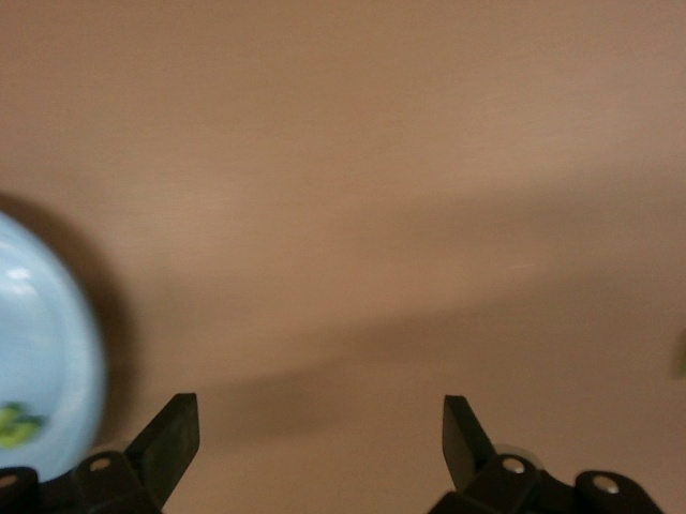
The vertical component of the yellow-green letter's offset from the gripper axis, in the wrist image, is 5 cm down.
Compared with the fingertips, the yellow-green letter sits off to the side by 19 cm to the left.
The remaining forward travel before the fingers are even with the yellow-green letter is 8 cm.
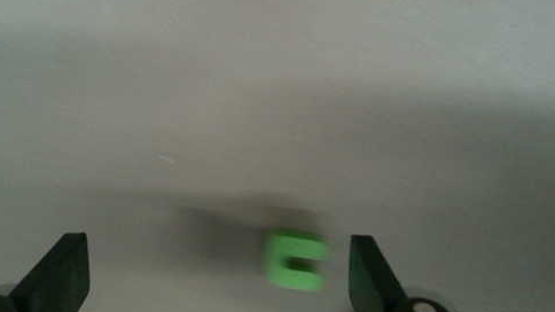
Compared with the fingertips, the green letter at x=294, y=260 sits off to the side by 3 cm to the right.
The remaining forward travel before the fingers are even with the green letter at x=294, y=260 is 3 cm.
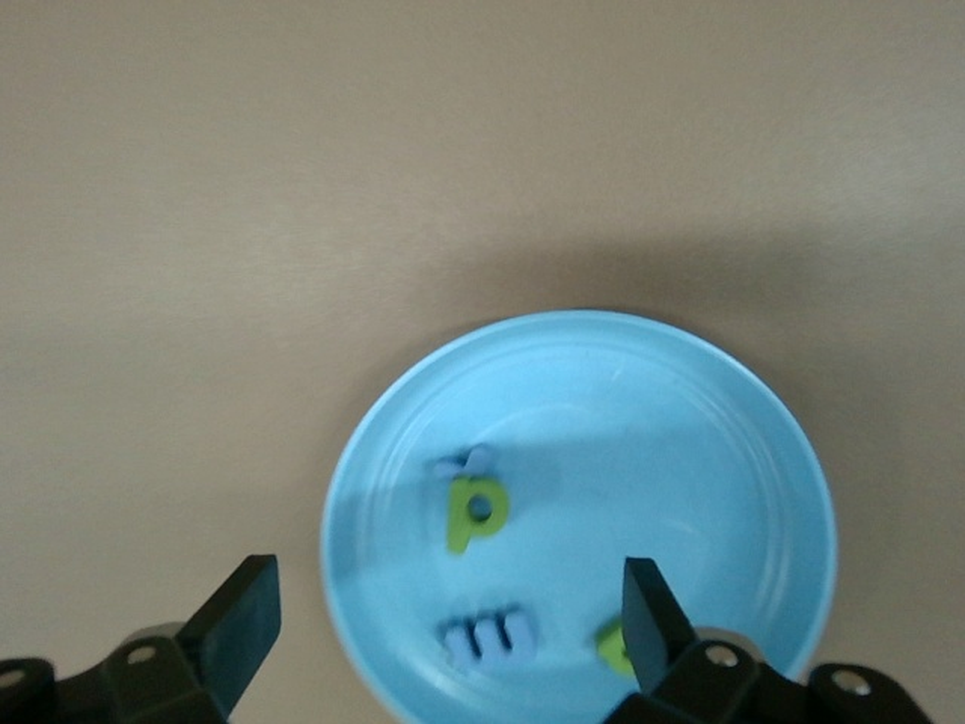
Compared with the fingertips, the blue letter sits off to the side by 1 cm to the right.
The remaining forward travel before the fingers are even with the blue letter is 8 cm.
